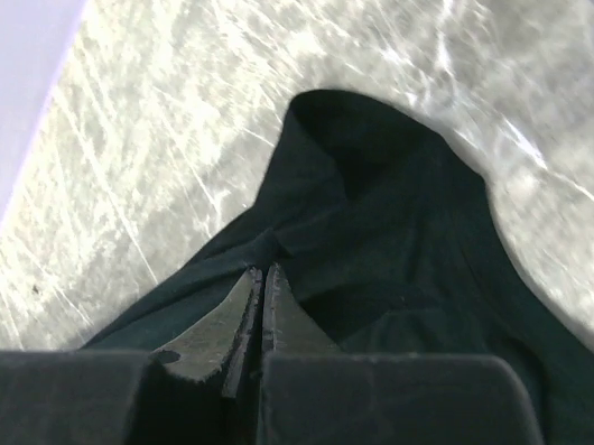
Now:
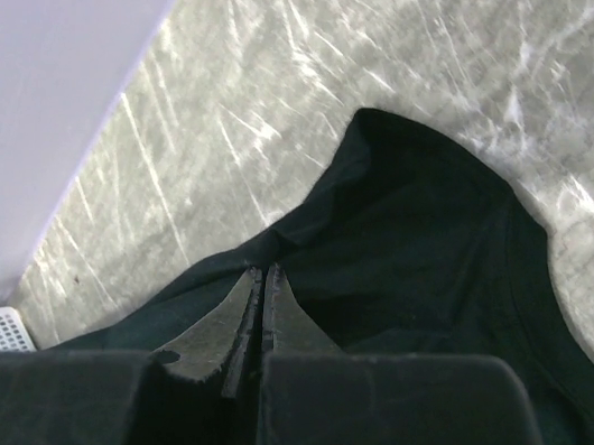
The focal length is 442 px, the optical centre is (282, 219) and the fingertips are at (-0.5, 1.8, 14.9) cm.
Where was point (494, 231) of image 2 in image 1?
[435, 188]
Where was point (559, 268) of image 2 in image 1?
[504, 215]
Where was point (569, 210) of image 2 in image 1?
[507, 154]
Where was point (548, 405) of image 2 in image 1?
[508, 354]
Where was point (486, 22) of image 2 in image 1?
out of view
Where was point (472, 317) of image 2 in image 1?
[427, 278]
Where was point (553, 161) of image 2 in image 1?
[486, 107]
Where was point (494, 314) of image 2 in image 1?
[446, 269]
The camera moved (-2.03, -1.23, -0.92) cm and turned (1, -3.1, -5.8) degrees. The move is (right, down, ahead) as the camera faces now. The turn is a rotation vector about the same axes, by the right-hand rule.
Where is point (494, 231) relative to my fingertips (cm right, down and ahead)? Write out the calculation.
In image 1: (435, 188)
Lens distortion: small
With the camera's turn undone = (435, 188) rotated by (-1, 3.1, 5.8) degrees = (464, 212)
Shift in x = 464 − 494 = -30 px
Pixels from centre = 464 − 282 = 182 px
Depth = (focal length × move right − pixels from centre × move ahead) ÷ shift = (442 × (-2.03) − 182 × (-0.92)) ÷ (-30) = (-897.26 − (-167.44)) ÷ (-30) = -729.82 ÷ (-30) = 24.3 cm
Right of the camera ≈ 11.8 cm
Down from the camera ≈ 0.6 cm
Offset = (right, down, depth) − fingertips = (11.8, 0.6, 24.3) − (-0.5, 1.8, 14.9) = (12.3, -1.2, 9.4) cm
Between the fingers? no
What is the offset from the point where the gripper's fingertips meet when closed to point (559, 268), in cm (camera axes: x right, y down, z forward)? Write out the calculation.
In image 1: (504, 215)
Lens distortion: small, but the point shifts too little to triangulate reliably
Depth ≈ 24.5 cm
Right of the camera ≈ 15.6 cm
Down from the camera ≈ 2.7 cm
Offset = (right, down, depth) − fingertips = (15.6, 2.7, 24.5) − (-0.5, 1.8, 14.9) = (16.1, 0.9, 9.6) cm
Between the fingers? no
